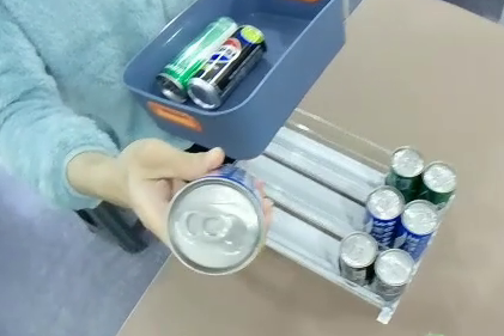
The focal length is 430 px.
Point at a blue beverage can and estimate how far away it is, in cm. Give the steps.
Location: (419, 221)
Opposite edges: (400, 220), (432, 236)
Size in pixels = √((432 − 400)² + (236 − 220)²) = 36 px
Physical size ≈ 4.9 cm
Distance = focal length × physical size ÷ size in pixels = 430 × 4.9 ÷ 36 = 58.5 cm
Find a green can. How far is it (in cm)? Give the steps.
Location: (406, 168)
Opposite edges: (389, 170), (420, 178)
Size in pixels = √((420 − 389)² + (178 − 170)²) = 32 px
Physical size ≈ 4.7 cm
Distance = focal length × physical size ÷ size in pixels = 430 × 4.7 ÷ 32 = 63.2 cm
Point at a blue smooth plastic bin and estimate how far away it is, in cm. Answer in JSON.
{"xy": [238, 122], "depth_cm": 44.0}
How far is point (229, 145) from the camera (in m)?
0.475
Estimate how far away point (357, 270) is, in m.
0.583
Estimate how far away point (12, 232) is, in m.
1.779
